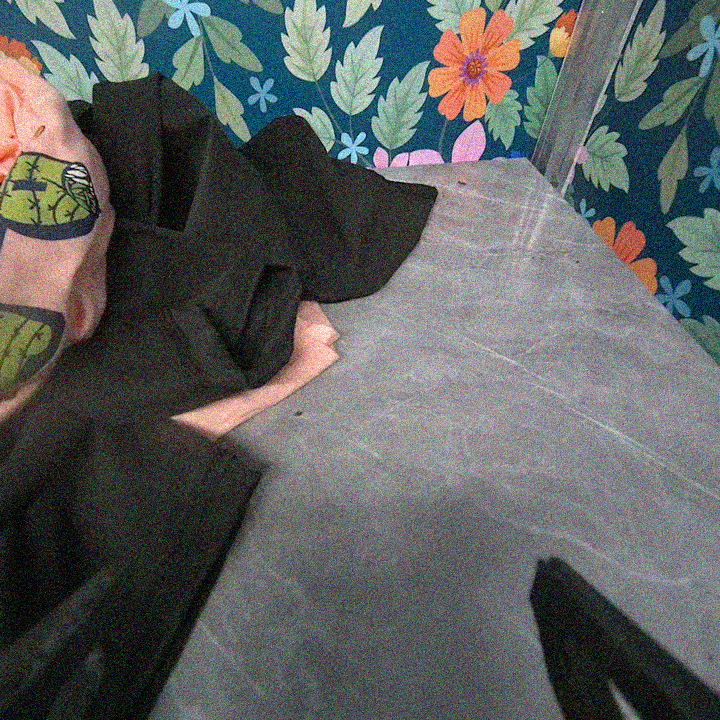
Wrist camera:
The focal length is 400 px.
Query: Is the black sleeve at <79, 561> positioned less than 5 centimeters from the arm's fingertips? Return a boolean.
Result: False
